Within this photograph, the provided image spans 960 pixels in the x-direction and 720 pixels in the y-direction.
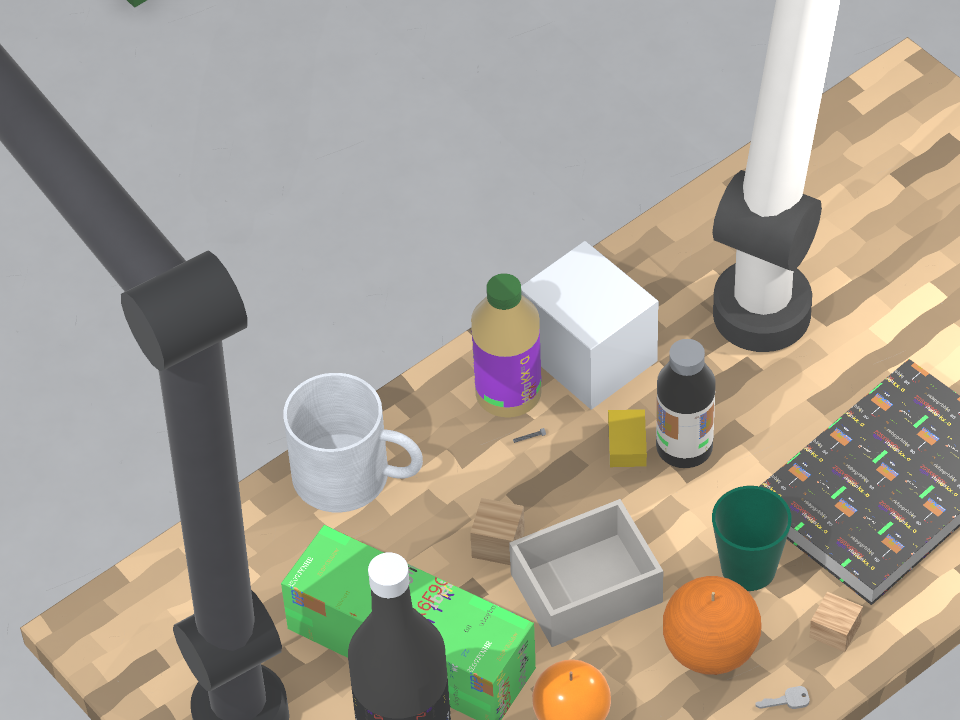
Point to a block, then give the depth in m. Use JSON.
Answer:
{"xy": [836, 621], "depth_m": 2.674}

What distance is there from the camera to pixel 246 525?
2.787 meters

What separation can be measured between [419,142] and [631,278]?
1.187 metres

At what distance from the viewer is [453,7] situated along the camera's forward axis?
4.238 meters

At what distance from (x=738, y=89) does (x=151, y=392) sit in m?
0.872

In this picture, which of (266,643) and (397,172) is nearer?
(266,643)

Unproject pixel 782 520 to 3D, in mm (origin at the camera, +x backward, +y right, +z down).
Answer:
(-2699, 256, 136)

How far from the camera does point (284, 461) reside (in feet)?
9.279

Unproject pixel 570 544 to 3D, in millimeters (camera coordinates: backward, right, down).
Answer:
(-2743, 78, 159)

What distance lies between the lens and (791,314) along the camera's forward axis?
286.6 cm

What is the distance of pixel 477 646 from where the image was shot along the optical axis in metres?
2.617

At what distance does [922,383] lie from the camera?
111.32 inches

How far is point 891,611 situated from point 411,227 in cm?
141.9

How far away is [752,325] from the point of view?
286.0 centimetres

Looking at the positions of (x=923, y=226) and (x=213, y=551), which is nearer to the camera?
(x=213, y=551)

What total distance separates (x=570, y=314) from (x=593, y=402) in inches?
3.52

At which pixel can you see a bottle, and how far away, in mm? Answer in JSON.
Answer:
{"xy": [506, 349], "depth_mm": 2772}

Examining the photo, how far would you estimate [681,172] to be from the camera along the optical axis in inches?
159.29

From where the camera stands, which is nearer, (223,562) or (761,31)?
(223,562)
